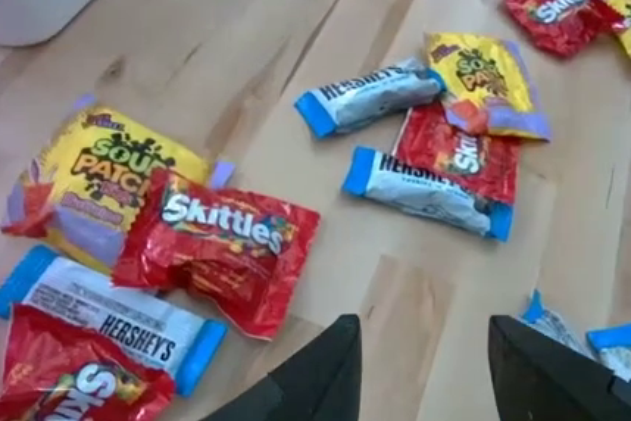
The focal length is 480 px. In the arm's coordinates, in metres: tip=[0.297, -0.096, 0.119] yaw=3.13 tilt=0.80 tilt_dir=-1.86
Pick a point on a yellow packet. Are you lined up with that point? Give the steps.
Yellow packet: at (80, 189)
Going straight down, the gripper lands at: (334, 398)
Gap right in the image: about -0.119 m
Gap up in the image: about 0.083 m
Image right, in the arm's axes = (cos(yaw), sin(yaw)) = (cos(3.13), sin(3.13)) = (-1.000, 0.012)
Image up, in the arm's axes = (-sin(yaw), cos(yaw)) = (-0.012, -1.000)
Move = gap right * image right + gap up * image up = -0.119 * (-1.000, 0.012) + 0.083 * (-0.012, -1.000) = (0.118, -0.084) m
New position = tip + move = (0.297, -0.096) + (0.118, -0.084) = (0.415, -0.180) m
Distance to move = sqrt(0.118^2 + (-0.084)^2) = 0.145 m
Lined up (within 0.02 m)? 0.145 >= 0.02, so no
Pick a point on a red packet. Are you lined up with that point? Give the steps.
Red packet: at (561, 12)
Going straight down, the gripper lands at: (334, 398)
Gap right in the image: about 0.148 m
Gap up in the image: about 0.265 m
Image right, in the arm's axes = (cos(yaw), sin(yaw)) = (cos(3.13), sin(3.13)) = (-1.000, 0.012)
Image up, in the arm's axes = (-sin(yaw), cos(yaw)) = (-0.012, -1.000)
Move = gap right * image right + gap up * image up = 0.148 * (-1.000, 0.012) + 0.265 * (-0.012, -1.000) = (-0.151, -0.263) m
New position = tip + move = (0.297, -0.096) + (-0.151, -0.263) = (0.146, -0.359) m
Distance to move = sqrt((-0.151)^2 + (-0.263)^2) = 0.303 m
Lined up (within 0.02 m)? 0.303 >= 0.02, so no
